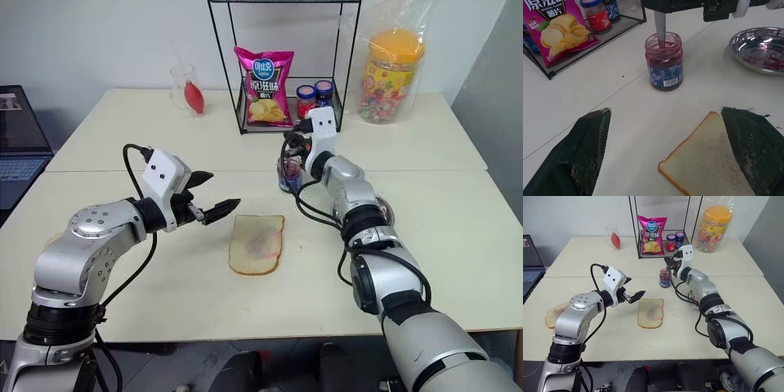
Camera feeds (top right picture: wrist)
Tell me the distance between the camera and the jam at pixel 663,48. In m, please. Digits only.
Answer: 0.225
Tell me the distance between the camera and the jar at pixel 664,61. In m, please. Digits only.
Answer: 0.227
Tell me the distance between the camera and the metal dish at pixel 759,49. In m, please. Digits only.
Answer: 0.307
